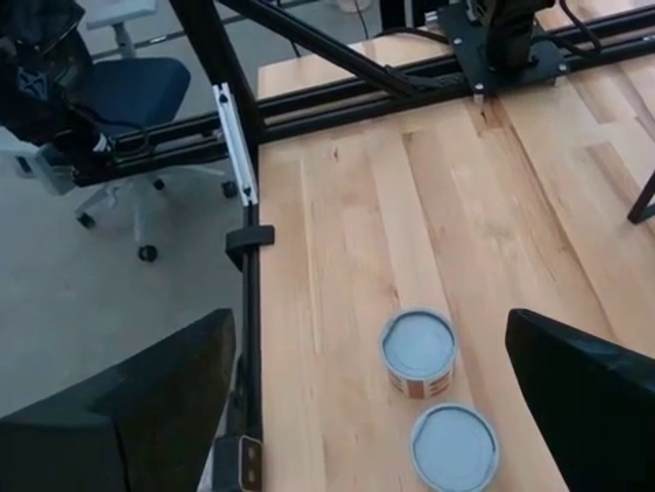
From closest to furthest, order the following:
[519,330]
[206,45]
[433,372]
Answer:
[519,330] < [433,372] < [206,45]

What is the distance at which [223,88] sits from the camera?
0.550 meters

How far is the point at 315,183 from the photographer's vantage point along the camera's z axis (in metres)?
0.569

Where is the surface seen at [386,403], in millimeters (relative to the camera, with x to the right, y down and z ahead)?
(54, 143, 399)

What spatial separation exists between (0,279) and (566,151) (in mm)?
2085

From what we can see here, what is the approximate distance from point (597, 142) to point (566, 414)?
1.736 ft

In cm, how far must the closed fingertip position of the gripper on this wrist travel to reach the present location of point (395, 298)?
35.3

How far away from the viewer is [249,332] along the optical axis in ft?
1.529

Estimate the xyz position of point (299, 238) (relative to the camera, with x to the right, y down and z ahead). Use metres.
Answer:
(-0.033, -0.009, 0.525)

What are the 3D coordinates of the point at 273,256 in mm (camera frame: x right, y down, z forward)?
(-63, 12, 519)

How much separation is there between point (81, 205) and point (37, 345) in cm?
57.8

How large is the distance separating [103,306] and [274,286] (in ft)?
4.506

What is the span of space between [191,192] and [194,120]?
1258 mm

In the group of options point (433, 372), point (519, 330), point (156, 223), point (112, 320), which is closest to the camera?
point (519, 330)

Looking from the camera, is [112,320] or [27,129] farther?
[112,320]

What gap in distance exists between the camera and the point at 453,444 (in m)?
0.326

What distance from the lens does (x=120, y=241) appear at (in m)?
1.791

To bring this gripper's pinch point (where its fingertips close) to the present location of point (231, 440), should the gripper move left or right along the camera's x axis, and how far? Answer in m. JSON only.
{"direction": "left", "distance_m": 0.090}

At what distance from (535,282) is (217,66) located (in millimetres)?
435

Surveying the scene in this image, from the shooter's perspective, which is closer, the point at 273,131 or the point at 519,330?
the point at 519,330

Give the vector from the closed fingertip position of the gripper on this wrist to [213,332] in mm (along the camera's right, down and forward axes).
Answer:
(-36, -2, -20)

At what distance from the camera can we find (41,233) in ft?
6.281

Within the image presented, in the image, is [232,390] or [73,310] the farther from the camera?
[73,310]

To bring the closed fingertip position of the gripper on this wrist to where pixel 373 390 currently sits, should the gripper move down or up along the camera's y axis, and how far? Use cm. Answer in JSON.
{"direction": "down", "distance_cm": 11.5}

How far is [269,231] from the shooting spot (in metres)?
0.536

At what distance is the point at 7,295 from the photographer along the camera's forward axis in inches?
69.08

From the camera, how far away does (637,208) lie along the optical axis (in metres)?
0.432
